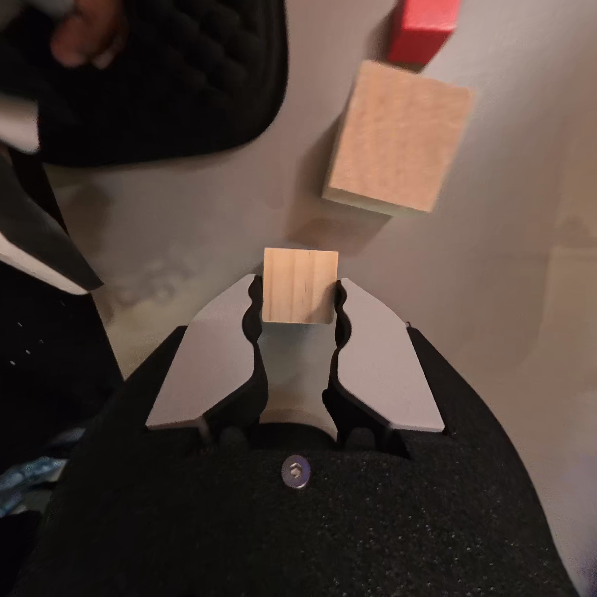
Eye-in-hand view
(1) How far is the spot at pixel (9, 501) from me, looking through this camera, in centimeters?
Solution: That's 36.6 centimeters.
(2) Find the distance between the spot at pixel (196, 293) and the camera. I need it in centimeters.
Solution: Looks like 18.7 centimeters.
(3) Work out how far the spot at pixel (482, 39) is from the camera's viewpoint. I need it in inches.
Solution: Close to 5.6 inches.
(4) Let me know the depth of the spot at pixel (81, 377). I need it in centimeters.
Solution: It's about 21.6 centimeters away.
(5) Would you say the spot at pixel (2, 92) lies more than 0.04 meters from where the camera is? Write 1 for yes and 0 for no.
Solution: 1
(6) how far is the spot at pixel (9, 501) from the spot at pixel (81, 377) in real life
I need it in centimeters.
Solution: About 36.1 centimeters.
